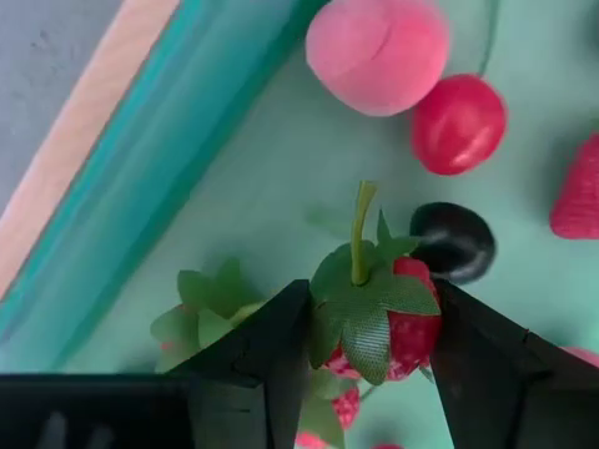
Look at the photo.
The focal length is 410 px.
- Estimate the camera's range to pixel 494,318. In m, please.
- Maybe 0.077 m.
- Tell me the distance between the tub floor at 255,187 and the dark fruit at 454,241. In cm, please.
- approx 6.4 cm
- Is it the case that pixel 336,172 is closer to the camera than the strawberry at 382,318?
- No
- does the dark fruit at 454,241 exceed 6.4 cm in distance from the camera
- Yes
